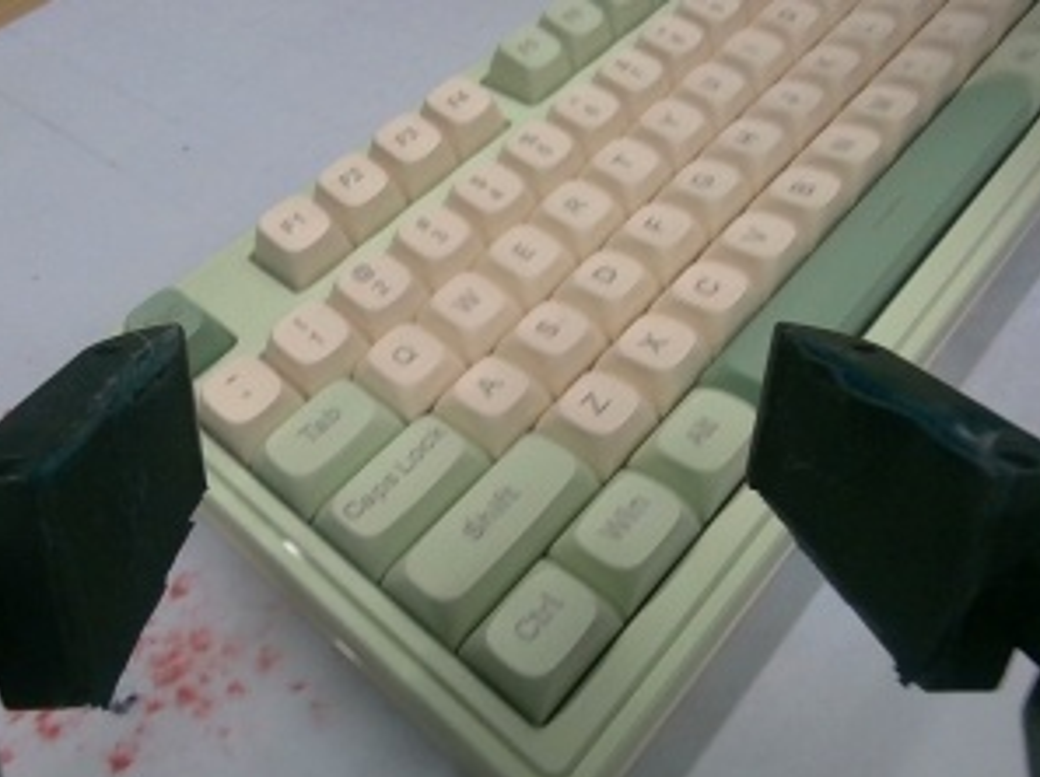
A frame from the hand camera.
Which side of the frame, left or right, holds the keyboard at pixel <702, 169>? right
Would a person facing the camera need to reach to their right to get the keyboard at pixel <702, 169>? no
